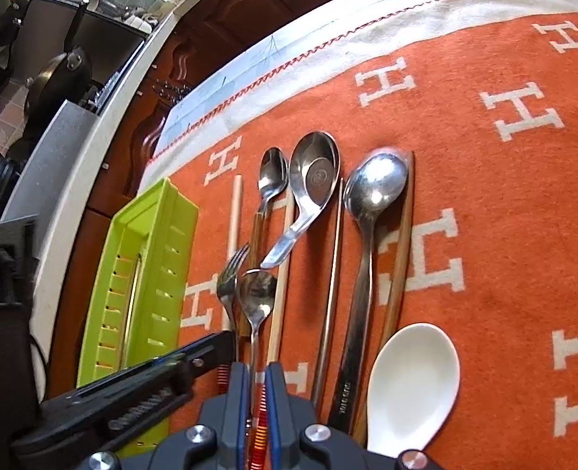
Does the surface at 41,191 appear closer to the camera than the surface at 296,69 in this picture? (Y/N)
N
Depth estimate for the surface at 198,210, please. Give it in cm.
30.0
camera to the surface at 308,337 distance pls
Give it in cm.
17.1
